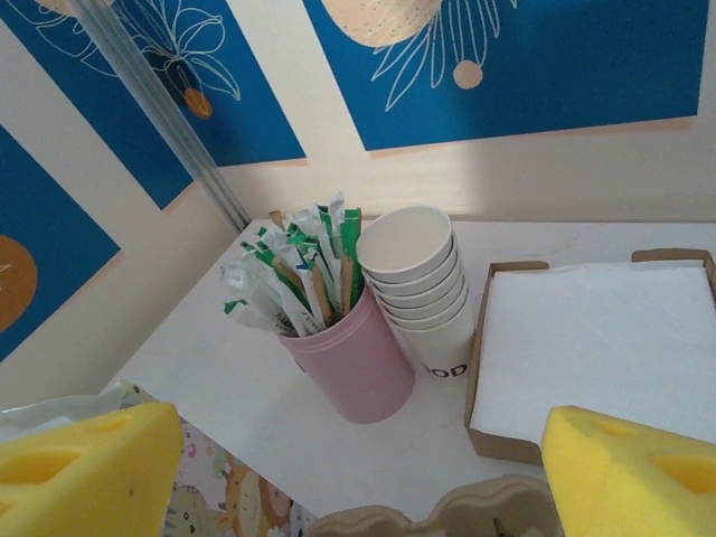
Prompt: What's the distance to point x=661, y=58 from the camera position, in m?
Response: 0.431 m

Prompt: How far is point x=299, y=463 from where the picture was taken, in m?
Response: 0.485 m

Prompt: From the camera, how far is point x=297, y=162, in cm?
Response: 78.8 cm

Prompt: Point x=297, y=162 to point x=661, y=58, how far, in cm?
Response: 54.2 cm

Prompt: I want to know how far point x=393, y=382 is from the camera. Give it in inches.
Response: 18.3 in

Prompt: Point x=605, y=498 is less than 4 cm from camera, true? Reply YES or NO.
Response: NO

